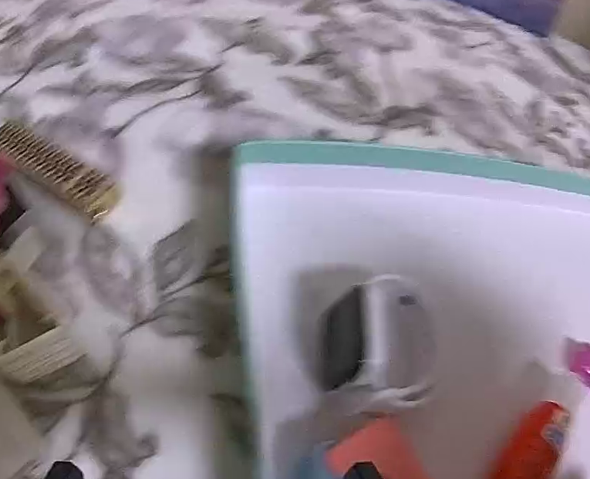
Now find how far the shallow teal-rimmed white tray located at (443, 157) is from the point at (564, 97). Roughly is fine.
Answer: 227 mm
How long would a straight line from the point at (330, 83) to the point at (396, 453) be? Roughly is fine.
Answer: 213 mm
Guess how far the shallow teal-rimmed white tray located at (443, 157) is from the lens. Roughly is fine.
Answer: 226 mm
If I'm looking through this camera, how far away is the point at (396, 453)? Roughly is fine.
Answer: 150 mm
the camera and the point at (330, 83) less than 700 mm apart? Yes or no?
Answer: Yes
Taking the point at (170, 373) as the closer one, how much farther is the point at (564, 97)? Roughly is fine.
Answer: 183 mm
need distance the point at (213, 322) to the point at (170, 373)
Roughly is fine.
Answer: 28 mm
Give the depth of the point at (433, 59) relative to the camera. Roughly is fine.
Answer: 324 mm
